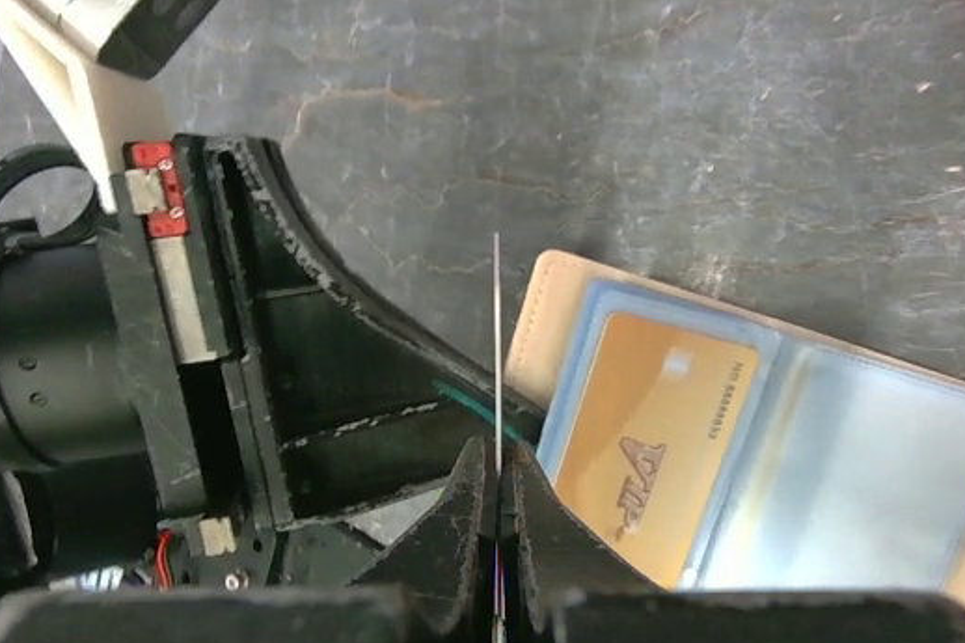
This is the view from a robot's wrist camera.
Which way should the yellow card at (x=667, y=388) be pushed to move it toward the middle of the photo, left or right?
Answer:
left
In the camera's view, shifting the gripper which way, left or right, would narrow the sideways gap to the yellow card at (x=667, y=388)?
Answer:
right
